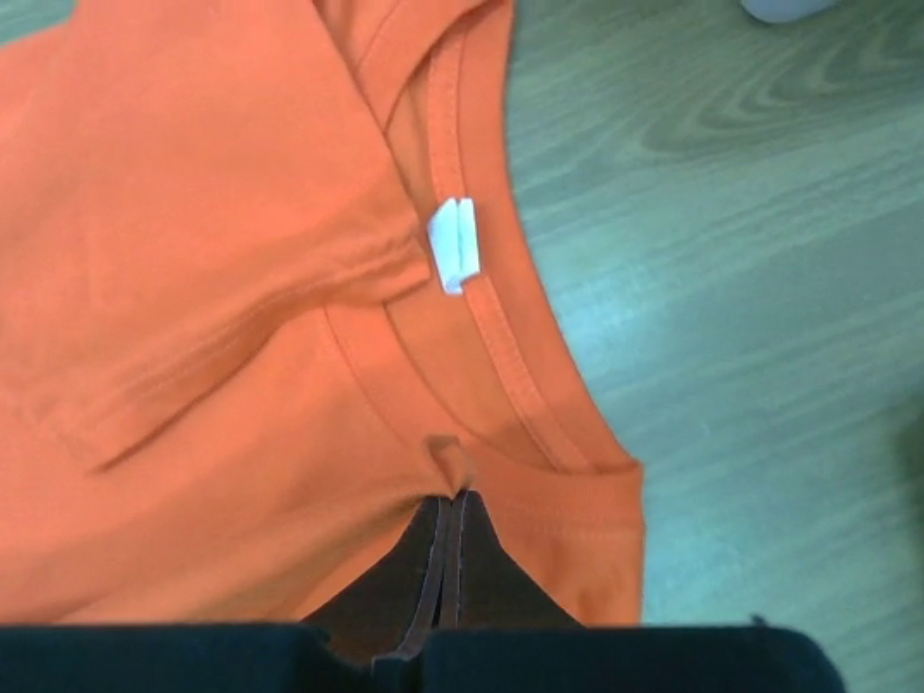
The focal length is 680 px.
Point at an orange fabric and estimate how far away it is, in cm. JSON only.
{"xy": [206, 372], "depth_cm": 25.0}
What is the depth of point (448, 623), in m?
0.081
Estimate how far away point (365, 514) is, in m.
0.245
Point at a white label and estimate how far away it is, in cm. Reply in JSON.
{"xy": [451, 228], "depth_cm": 23.7}
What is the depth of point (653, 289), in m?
0.253
